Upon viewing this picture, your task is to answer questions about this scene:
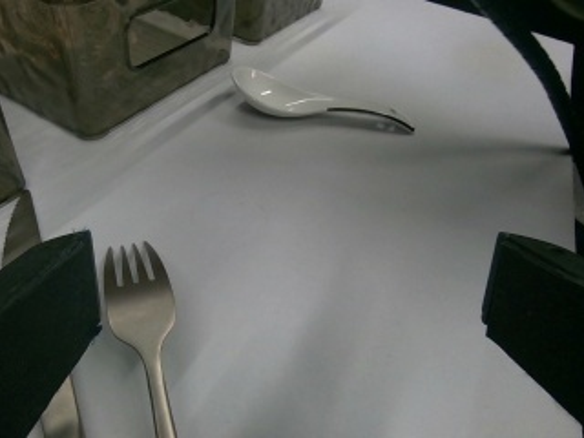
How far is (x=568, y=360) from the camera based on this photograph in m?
0.07

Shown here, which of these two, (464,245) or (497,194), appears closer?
(464,245)

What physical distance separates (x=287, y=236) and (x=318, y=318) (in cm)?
4.7

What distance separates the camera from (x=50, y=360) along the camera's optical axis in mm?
66

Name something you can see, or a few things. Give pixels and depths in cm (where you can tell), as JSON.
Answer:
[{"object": "steel fork", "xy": [141, 311], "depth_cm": 13.9}, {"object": "white spoon", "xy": [298, 101], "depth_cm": 27.8}, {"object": "knife", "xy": [24, 239]}, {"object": "white tabletop", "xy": [344, 274], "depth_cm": 19.5}]

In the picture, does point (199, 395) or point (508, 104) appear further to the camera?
point (508, 104)

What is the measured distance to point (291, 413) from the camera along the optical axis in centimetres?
14.5

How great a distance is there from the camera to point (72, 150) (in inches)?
8.43

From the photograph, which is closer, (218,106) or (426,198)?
(426,198)

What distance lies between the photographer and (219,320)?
16.4 cm

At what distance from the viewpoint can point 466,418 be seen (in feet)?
0.52

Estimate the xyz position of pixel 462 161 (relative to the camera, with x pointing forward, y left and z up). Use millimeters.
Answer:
(284, -117, 40)

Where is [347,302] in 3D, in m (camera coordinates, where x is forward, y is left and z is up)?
(0.184, -0.025, -0.038)

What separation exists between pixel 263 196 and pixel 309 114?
0.09 meters

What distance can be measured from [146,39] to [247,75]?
0.07m

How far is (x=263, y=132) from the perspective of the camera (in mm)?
263

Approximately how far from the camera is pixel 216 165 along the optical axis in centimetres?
23.1

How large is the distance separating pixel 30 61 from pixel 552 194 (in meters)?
0.33
